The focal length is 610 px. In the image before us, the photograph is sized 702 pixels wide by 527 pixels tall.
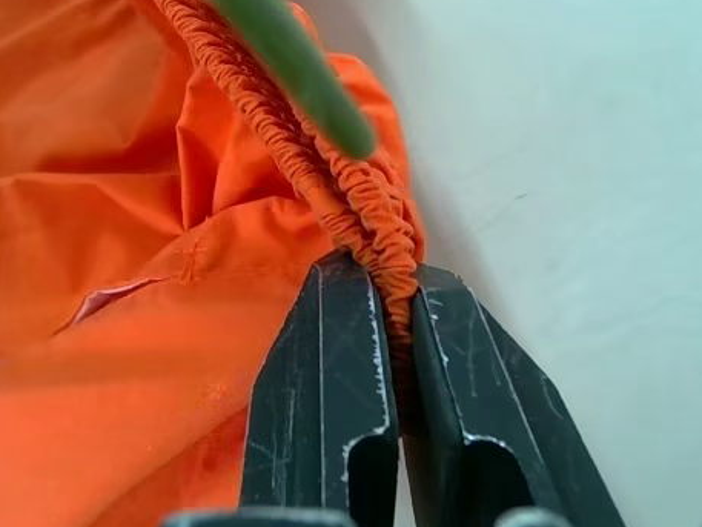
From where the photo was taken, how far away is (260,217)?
0.447ft

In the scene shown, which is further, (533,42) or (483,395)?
(533,42)

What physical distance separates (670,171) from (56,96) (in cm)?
20.4

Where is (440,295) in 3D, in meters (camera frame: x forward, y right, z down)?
(0.075, 0.011, 0.004)

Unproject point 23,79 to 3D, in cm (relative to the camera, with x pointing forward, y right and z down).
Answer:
(22.7, -12.7, -7.1)

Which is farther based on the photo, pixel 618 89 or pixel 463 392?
pixel 618 89

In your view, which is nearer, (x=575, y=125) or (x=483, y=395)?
(x=483, y=395)

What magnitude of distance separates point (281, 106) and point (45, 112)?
0.160 m

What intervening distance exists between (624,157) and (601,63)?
1.63 inches

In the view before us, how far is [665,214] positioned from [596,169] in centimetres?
2.2

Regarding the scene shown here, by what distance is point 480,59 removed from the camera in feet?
0.671

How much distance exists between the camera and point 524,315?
14.9cm

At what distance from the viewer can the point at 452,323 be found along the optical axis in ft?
0.235

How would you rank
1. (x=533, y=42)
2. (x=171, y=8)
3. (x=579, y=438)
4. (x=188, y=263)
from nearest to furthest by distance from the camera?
(x=579, y=438) → (x=171, y=8) → (x=188, y=263) → (x=533, y=42)

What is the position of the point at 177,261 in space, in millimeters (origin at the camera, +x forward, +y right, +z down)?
(147, -42, 0)

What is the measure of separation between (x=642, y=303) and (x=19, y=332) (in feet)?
0.557

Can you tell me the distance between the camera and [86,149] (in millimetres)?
193

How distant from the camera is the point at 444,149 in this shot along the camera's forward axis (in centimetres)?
18.5

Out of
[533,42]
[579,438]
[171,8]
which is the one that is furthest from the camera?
[533,42]

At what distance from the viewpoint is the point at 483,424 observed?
6.1cm

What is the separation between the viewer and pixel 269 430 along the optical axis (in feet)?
0.202

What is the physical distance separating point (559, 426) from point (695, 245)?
110 millimetres

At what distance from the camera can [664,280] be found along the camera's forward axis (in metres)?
0.147
